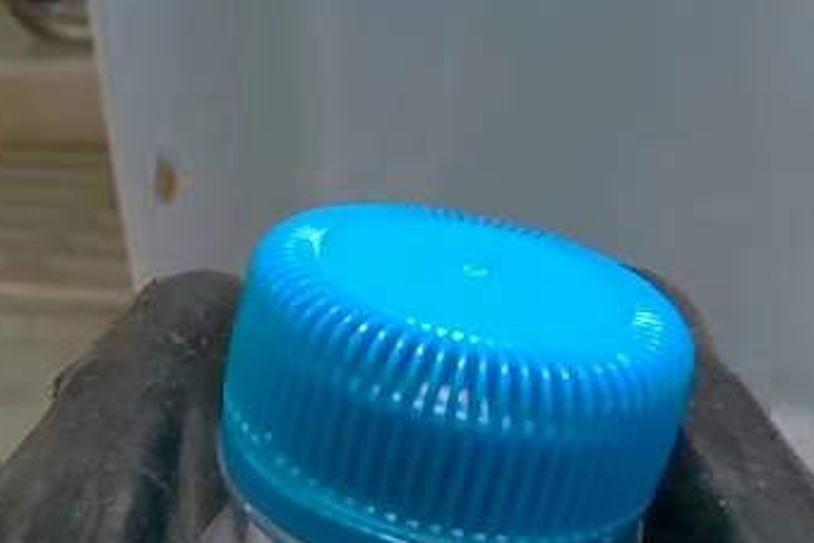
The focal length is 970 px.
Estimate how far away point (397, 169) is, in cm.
34.4
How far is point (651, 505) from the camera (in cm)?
6.8
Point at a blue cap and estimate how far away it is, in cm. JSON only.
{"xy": [457, 388], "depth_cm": 5.9}
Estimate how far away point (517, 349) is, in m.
0.060
